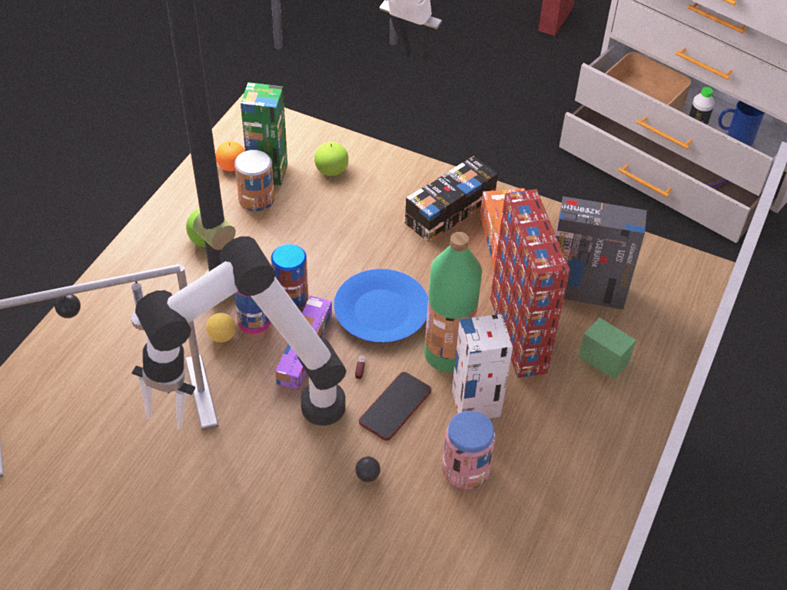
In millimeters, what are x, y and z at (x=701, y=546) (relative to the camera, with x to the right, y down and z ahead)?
(701, 573, 2593)

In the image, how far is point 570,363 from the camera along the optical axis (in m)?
2.110

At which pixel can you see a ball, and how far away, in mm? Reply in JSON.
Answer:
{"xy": [220, 327], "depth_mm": 2082}

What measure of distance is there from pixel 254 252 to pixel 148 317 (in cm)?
17.5

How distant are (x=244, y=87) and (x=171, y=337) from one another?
2113 millimetres

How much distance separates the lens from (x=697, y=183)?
3154 millimetres

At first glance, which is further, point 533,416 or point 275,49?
point 275,49

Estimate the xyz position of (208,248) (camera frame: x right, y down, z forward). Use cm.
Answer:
(-34.0, -8.6, 209.4)

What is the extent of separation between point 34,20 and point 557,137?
178.0 centimetres

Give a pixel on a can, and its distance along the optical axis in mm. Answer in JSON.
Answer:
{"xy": [292, 272], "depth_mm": 2089}

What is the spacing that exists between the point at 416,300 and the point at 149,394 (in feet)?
1.987

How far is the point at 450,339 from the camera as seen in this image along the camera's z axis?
2.016 meters

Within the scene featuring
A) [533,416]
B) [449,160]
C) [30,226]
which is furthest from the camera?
[449,160]

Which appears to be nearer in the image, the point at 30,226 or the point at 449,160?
the point at 30,226

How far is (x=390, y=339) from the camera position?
6.932 ft

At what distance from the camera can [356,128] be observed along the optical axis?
3488 millimetres

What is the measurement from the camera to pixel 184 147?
341.3 centimetres

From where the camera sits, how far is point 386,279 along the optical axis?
2.217 m

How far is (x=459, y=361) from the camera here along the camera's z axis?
1961mm
